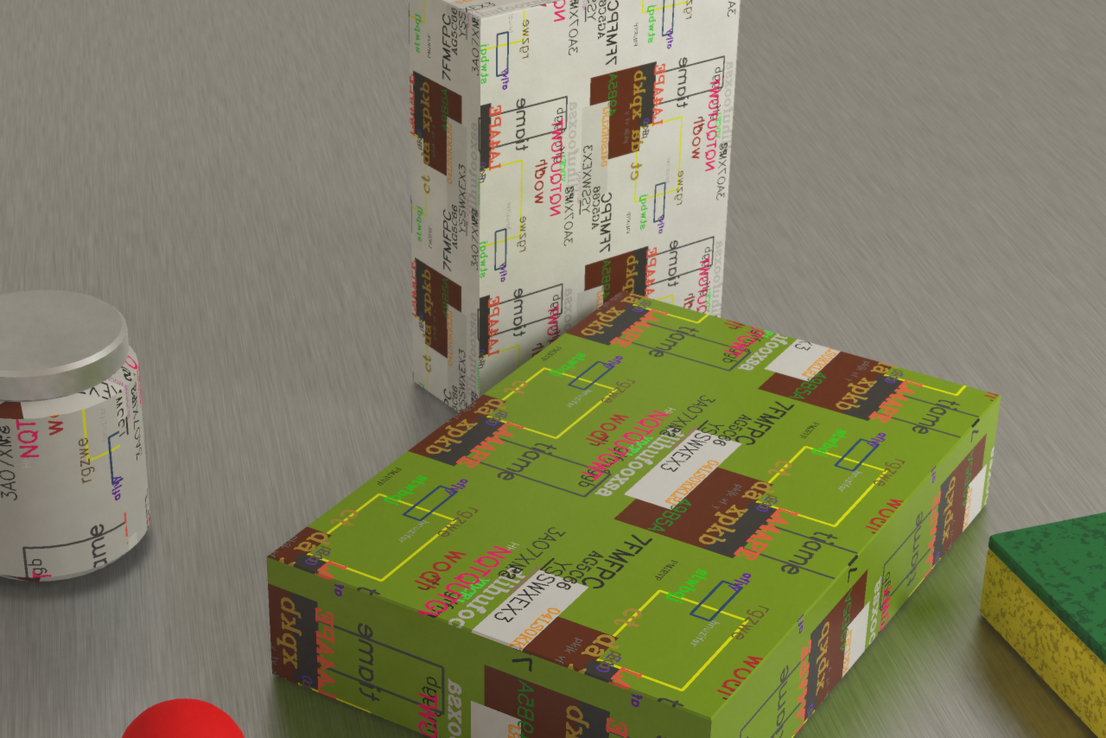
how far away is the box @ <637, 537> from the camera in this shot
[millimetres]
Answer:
about 904mm
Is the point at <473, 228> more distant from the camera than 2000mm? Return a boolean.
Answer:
false
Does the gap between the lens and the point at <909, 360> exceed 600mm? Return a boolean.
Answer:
true
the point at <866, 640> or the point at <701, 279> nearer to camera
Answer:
the point at <866, 640>
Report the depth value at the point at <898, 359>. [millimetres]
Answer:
about 1176mm
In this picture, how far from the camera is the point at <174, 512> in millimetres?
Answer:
about 1026mm
